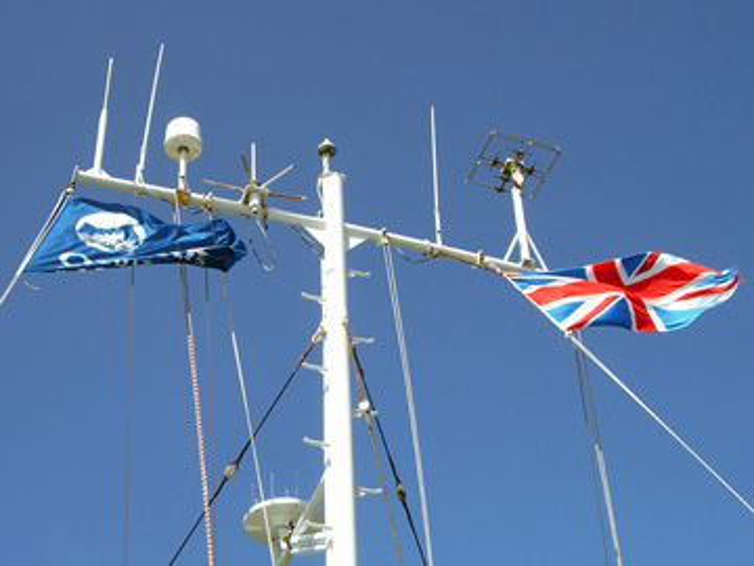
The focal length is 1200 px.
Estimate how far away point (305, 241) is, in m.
8.83
